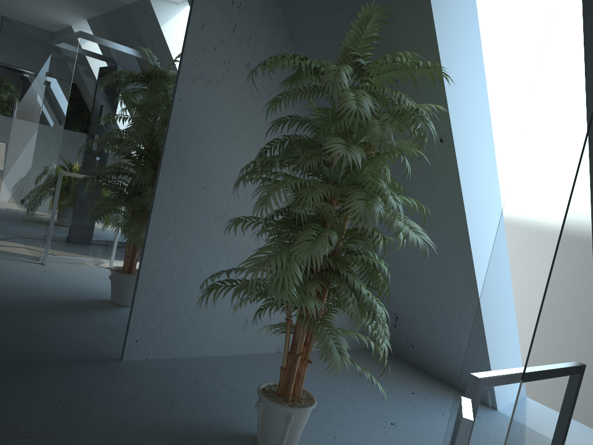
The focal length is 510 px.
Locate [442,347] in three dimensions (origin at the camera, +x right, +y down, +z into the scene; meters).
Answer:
(1.04, 0.89, 3.66)

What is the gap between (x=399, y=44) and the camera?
102 inches

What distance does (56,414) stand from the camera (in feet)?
7.47

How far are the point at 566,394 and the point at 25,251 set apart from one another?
257cm

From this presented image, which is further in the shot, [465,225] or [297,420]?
[465,225]

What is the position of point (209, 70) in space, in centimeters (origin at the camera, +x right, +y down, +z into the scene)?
(-50, -87, 296)

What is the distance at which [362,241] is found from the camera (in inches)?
104

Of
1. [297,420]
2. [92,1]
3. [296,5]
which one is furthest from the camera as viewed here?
[296,5]

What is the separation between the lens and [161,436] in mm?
2291

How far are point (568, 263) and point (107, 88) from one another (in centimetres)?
252

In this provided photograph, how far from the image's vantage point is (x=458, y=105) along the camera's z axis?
8.57 ft

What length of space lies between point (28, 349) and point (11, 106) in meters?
1.23

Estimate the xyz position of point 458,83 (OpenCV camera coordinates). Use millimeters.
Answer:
(810, -697, 2572)

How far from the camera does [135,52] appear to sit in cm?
270

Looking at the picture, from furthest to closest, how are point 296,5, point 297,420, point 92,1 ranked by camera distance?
point 296,5 → point 92,1 → point 297,420

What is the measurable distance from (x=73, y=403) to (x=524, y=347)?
2.30m

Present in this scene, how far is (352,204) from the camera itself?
1.91m

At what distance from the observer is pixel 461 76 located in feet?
8.45

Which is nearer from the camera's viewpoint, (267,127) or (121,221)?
(121,221)

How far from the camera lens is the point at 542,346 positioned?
645 millimetres

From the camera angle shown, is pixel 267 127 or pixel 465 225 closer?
pixel 465 225

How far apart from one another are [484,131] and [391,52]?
2.20 ft

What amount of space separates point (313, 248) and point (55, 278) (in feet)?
4.89
